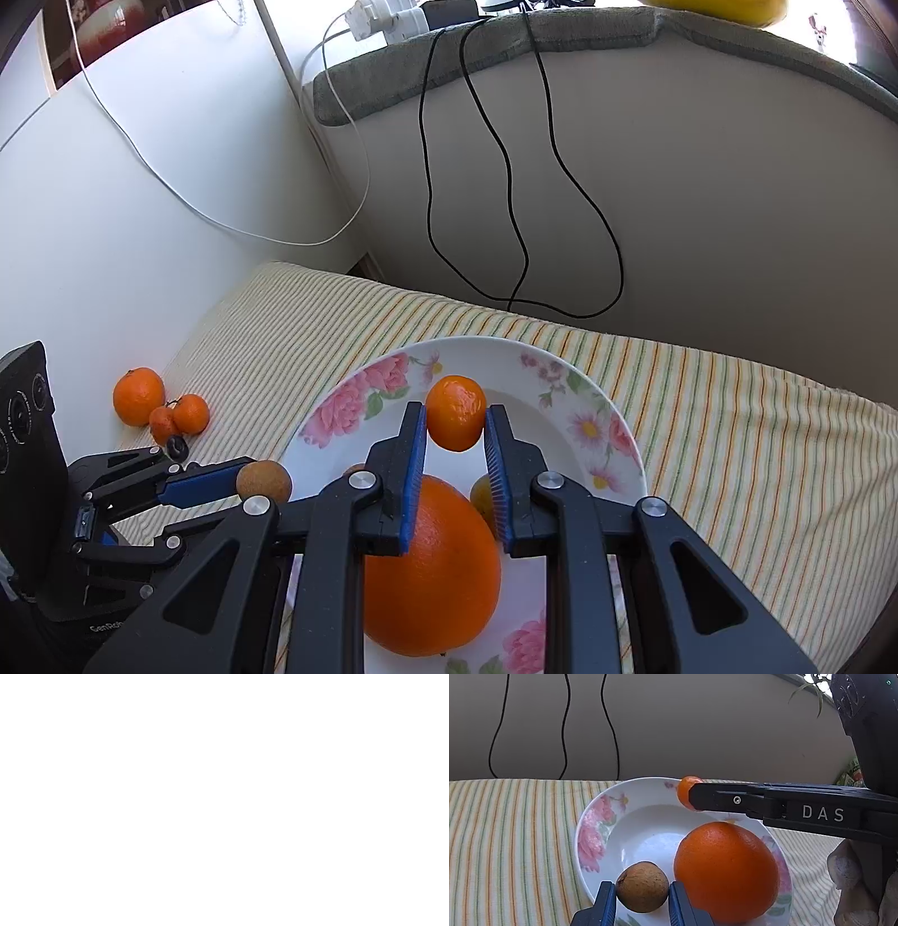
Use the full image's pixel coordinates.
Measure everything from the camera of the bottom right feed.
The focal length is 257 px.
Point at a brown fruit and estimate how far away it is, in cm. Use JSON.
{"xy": [643, 887], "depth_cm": 11.2}
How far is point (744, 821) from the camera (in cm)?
23.6
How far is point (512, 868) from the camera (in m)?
0.173
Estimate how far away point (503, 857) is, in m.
0.177
